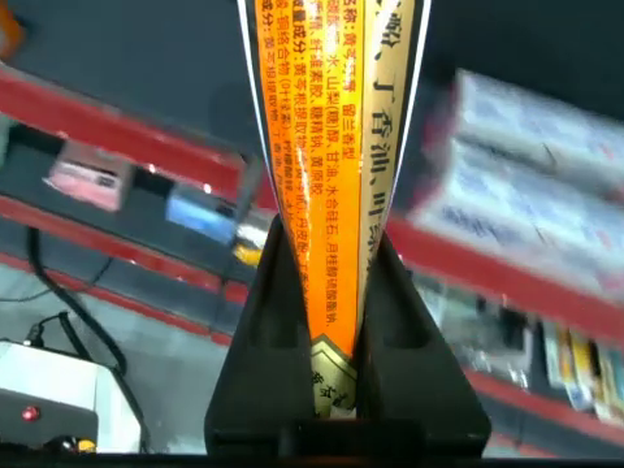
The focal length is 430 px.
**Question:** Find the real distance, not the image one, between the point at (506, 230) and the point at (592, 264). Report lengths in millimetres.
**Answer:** approx. 66 millimetres

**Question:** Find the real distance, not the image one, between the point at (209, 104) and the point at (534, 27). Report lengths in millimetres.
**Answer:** approx. 346 millimetres

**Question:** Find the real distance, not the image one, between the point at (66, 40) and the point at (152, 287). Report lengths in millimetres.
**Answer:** approx. 817 millimetres

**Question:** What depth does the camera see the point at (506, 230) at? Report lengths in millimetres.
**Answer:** approx. 296 millimetres

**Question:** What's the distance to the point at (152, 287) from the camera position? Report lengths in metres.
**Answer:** approx. 1.049 metres

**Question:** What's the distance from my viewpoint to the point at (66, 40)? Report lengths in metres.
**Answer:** approx. 0.314 metres

